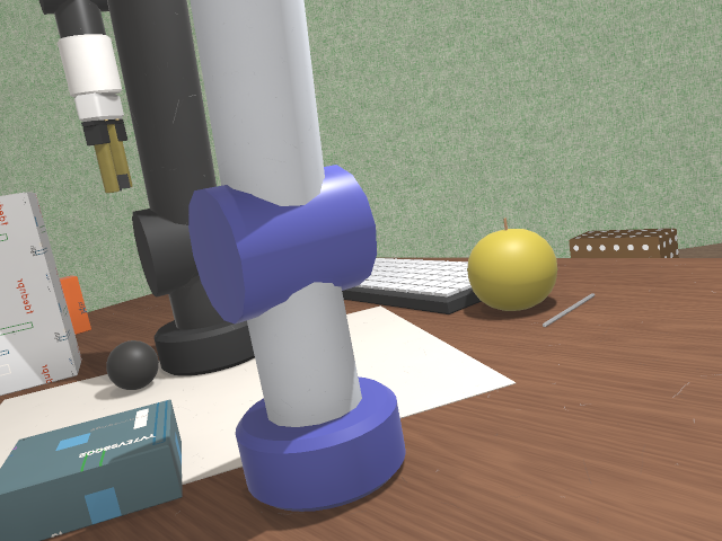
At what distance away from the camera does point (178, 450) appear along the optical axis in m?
0.343

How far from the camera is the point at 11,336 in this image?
543 mm

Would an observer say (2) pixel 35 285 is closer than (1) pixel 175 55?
No

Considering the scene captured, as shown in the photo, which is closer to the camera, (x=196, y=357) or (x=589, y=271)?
(x=196, y=357)

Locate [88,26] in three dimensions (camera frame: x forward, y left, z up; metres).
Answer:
(0.786, 0.354, 0.317)

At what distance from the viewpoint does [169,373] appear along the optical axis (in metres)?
0.517

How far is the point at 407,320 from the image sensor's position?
1.809ft

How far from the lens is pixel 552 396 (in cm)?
34.6

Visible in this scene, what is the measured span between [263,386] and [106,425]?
0.378 feet

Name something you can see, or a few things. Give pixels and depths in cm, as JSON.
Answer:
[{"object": "ball", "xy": [132, 365], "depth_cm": 47.2}, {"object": "box", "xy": [90, 473], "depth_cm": 29.1}]

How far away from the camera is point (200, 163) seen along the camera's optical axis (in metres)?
0.485

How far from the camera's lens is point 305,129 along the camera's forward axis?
25.9cm

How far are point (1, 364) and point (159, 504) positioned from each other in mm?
328

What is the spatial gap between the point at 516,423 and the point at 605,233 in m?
1.364

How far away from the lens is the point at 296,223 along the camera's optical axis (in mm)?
259

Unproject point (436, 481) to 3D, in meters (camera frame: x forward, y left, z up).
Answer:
(0.280, -0.035, -0.098)

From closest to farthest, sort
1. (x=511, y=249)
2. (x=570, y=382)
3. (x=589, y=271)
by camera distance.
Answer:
(x=570, y=382) → (x=511, y=249) → (x=589, y=271)

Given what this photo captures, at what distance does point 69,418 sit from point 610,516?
383 mm
